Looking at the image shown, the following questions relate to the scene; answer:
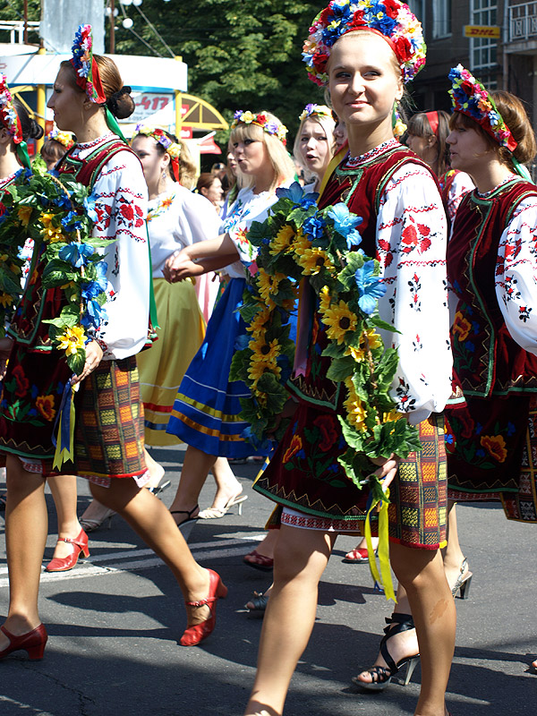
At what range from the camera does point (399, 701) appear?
675 cm

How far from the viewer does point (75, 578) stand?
9.28 meters

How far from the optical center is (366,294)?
5.14m

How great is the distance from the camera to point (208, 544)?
10.6 metres

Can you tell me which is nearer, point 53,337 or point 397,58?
point 397,58

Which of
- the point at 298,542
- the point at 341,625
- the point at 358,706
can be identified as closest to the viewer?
the point at 298,542

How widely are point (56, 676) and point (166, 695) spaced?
0.47 m

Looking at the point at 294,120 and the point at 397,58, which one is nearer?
the point at 397,58

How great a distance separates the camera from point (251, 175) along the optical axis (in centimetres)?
1060

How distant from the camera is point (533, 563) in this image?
9.96m

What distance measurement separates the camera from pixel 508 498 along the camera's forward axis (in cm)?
737

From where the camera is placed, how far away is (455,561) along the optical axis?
337 inches

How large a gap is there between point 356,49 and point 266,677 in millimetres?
1689

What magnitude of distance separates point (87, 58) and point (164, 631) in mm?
2265

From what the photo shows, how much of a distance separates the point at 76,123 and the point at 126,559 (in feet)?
10.3

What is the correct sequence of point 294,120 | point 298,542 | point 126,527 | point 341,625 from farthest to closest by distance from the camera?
point 294,120 > point 126,527 > point 341,625 > point 298,542

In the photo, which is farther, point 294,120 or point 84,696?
point 294,120

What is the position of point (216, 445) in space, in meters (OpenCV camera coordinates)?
(-0.26, 0.43, 10.16)

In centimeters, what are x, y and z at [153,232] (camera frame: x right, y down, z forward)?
(-65, -72, 1169)

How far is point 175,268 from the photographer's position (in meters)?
9.04

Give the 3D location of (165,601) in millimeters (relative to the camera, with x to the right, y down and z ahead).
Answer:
(-438, 1032, 8701)

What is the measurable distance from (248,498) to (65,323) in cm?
632

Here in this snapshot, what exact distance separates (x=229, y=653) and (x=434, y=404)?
8.14 feet
